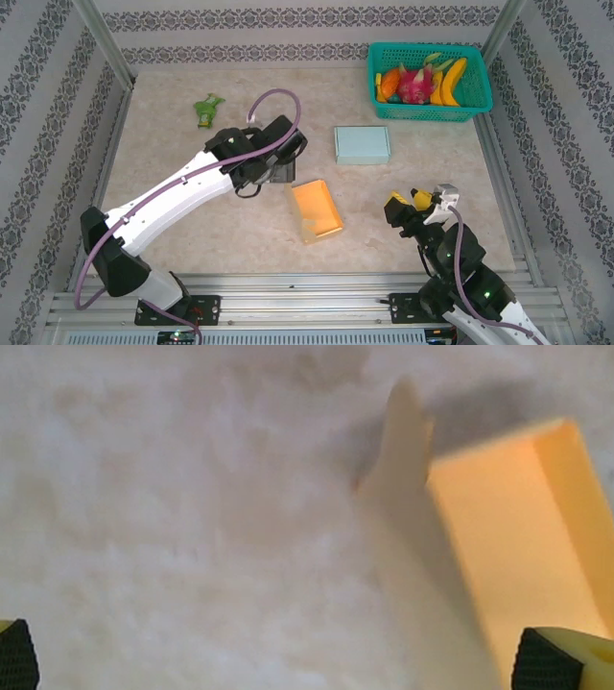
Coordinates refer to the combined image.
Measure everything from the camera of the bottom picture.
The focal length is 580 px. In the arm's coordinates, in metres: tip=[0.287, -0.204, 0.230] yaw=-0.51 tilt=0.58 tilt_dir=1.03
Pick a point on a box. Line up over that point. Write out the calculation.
Box: at (530, 541)
Going straight down, the gripper lands at: (265, 557)
Error right in the picture ≈ 0.140 m
Error up in the picture ≈ 0.010 m
Picture right, in the arm's axes = (cos(yaw), sin(yaw)) = (cos(-0.51), sin(-0.51)) = (0.873, -0.488)
Picture up, in the arm's axes = (-sin(yaw), cos(yaw)) = (0.488, 0.873)
Move = error right × picture right + error up × picture up = 0.140 × (0.873, -0.488) + 0.010 × (0.488, 0.873) = (0.127, -0.060) m
Target = tip + move = (0.287, -0.204) + (0.127, -0.060) = (0.414, -0.264) m
Length of the move = √(0.127² + (-0.060)²) = 0.140 m
Lined up to begin with (within 0.02 m)? 0.140 ≥ 0.02, so no
